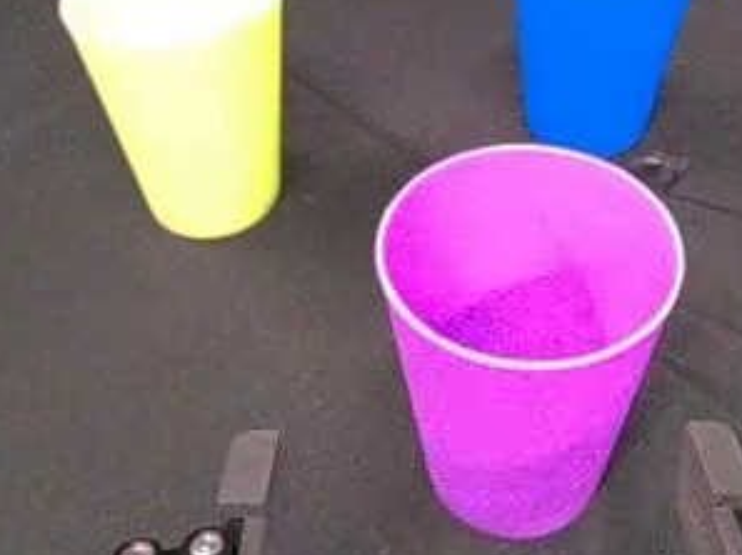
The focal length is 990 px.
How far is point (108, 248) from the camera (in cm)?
32.0
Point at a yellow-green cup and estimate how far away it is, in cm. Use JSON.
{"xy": [213, 148], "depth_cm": 29.3}
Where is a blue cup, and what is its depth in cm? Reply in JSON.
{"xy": [618, 23], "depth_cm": 30.6}
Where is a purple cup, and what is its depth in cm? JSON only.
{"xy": [528, 261], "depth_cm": 24.7}
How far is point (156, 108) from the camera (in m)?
0.277
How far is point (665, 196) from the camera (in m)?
0.334
